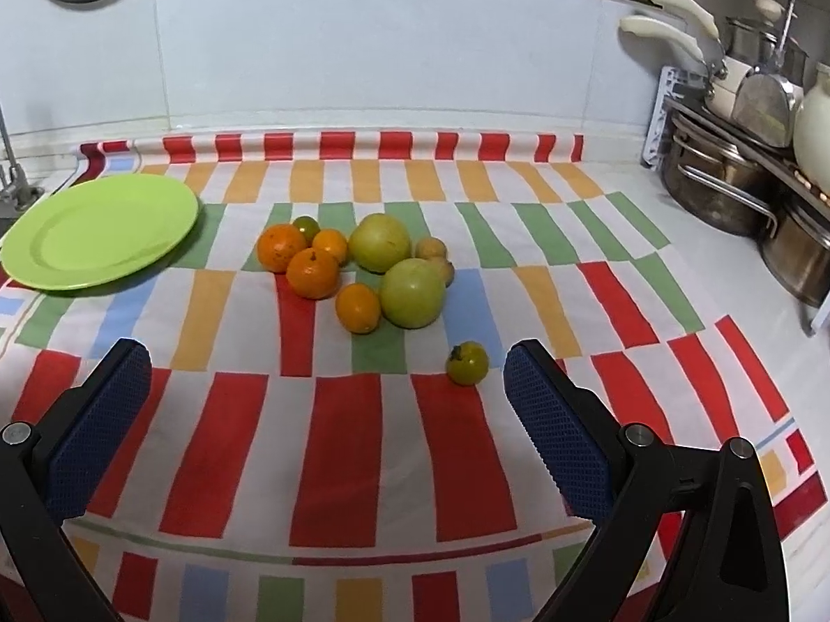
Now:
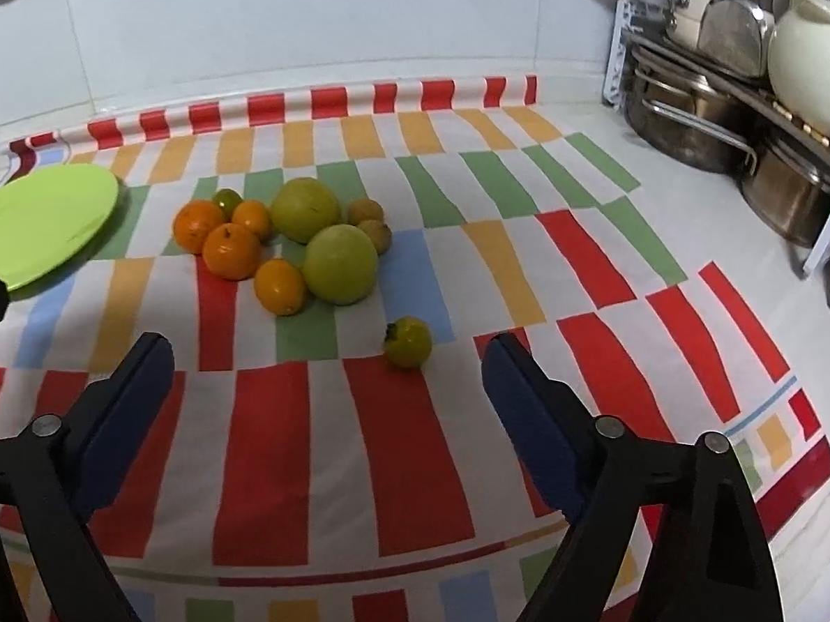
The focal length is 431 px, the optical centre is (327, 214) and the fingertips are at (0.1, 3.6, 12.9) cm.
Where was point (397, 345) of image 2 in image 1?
[460, 365]
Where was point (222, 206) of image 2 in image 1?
[303, 231]
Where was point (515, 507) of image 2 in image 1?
[550, 506]
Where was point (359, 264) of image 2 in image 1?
[432, 294]
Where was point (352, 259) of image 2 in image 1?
[427, 290]
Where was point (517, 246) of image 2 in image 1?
[559, 290]
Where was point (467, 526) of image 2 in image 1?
[511, 520]
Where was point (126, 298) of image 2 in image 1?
[208, 306]
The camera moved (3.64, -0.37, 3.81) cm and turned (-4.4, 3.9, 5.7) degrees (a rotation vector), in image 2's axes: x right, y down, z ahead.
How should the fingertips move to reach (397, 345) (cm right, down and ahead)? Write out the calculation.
In image 1: (460, 365)
Lens distortion: too large to triangulate
Depth by eye ≈ 22.1 cm
Right of the camera ≈ 3.7 cm
Down from the camera ≈ 7.0 cm
From the fingertips = (right, down, depth) − fingertips = (3.7, 7.0, 22.1) − (0.1, 3.6, 12.9) = (3.6, 3.4, 9.2) cm
Would the fingertips close on that exact spot? no
